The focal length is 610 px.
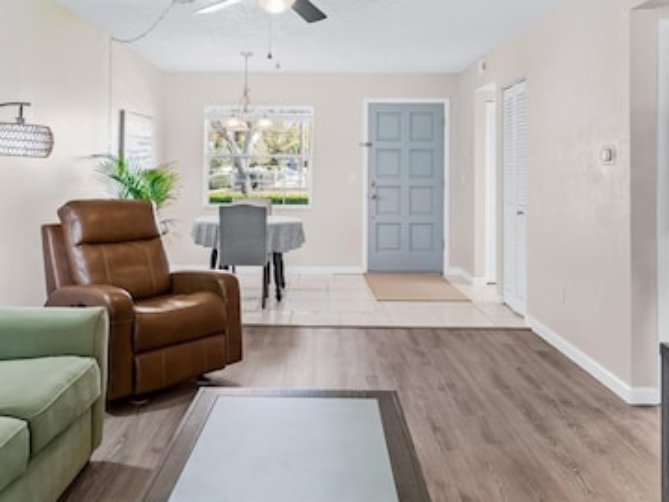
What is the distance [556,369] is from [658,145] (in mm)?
1525

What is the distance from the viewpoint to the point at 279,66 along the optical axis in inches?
263

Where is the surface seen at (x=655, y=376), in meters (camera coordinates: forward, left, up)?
(3.45, -1.73, -0.66)

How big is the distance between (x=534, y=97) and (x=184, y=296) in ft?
10.1

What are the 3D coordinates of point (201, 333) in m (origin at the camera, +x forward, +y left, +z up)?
(3.44, 0.75, -0.46)

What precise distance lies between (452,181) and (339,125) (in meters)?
1.55

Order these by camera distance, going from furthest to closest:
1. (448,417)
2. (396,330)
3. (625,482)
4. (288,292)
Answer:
(288,292) > (396,330) > (448,417) > (625,482)

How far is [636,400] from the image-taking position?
135 inches

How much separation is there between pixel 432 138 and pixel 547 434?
195 inches

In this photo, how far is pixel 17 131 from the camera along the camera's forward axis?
2953 mm

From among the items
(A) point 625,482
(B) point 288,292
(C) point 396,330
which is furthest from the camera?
(B) point 288,292

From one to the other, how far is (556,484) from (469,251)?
4.82 meters

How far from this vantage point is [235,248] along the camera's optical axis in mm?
5379

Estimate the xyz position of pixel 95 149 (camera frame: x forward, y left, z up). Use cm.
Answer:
(495, 201, 85)

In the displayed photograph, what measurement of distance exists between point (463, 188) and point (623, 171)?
3936 mm

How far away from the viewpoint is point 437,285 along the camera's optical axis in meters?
6.81

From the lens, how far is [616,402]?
3464 millimetres

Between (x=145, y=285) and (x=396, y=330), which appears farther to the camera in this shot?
(x=396, y=330)

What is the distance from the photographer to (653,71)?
10.8 feet

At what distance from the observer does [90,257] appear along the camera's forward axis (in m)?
3.44

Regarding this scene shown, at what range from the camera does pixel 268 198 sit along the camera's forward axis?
24.5 feet

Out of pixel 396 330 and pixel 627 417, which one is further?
pixel 396 330

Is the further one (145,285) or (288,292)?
(288,292)
